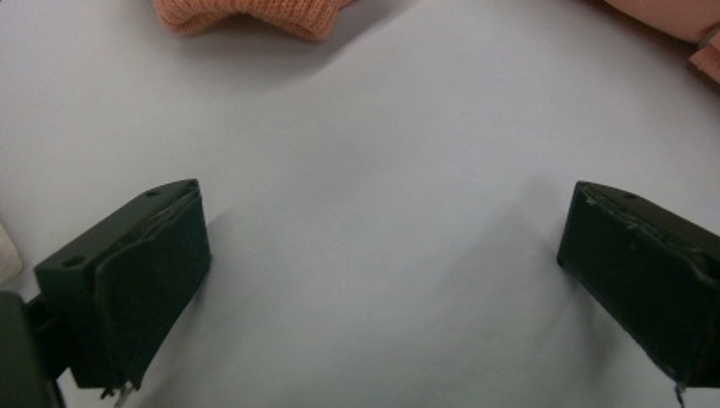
the surface at (399, 62) distance from lens (cm): 12.5
the surface at (146, 378) or the surface at (116, 114) nearer camera: surface at (146, 378)
the surface at (325, 135) distance to camera (cm): 11.3
front-most of the surface at (457, 131), the surface at (503, 320): surface at (503, 320)
viewer distance to the surface at (561, 158) (cm): 11.2
